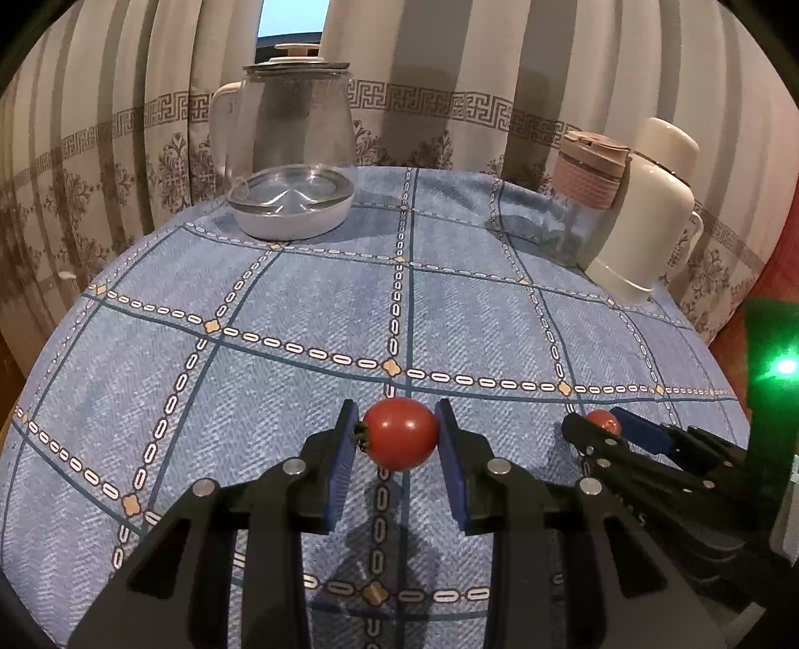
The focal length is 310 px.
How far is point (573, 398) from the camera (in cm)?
19.2
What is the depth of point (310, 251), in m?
0.283
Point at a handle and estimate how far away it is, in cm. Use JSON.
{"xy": [220, 111], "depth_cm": 24.8}
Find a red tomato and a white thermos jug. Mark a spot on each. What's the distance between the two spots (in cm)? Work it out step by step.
Red tomato: pixel (400, 433), depth ≈ 10.5 cm
White thermos jug: pixel (647, 217), depth ≈ 25.3 cm
Difference in the image plane ≈ 34.1 cm
Depth difference = 25.3 - 10.5 = 14.8 cm
Total distance = √(difference in the image plane² + depth difference²) = √(34.1² + 14.8²) = 37.2 cm
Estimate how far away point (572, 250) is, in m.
0.362
